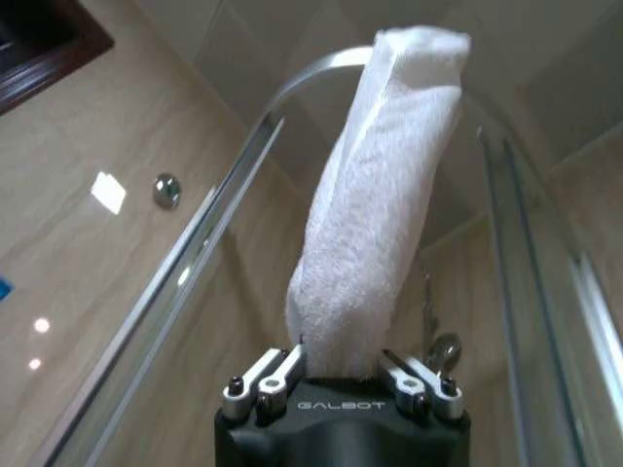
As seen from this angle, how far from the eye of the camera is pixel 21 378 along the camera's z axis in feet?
2.360

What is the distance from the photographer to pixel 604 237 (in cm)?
90.1

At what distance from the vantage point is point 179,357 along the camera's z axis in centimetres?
94.5

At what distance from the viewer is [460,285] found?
1.231 meters

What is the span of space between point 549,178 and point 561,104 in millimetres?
193

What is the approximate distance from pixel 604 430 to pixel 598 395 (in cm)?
7.3

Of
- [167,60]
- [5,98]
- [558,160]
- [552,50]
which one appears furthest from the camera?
[167,60]

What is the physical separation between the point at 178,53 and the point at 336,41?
2.252 feet

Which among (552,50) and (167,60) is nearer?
(552,50)

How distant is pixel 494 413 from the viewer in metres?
0.899

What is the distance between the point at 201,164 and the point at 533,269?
110.3 centimetres

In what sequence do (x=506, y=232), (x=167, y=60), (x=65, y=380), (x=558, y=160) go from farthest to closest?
(x=167, y=60)
(x=558, y=160)
(x=65, y=380)
(x=506, y=232)

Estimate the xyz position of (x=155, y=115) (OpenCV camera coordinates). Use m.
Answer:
(-0.596, -0.342, 1.173)

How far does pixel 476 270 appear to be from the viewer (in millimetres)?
1206

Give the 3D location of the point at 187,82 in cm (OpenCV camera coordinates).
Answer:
(-53.6, -48.8, 131.9)

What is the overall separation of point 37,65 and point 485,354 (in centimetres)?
154.3

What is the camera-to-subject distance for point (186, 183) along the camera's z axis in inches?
45.84

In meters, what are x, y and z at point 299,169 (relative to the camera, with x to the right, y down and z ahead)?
(-0.074, -0.234, 1.456)

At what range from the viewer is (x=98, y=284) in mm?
877

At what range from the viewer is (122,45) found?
117.6 centimetres

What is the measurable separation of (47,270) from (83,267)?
0.077 meters

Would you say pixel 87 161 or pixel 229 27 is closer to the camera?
pixel 87 161

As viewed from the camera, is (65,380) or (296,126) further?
(296,126)
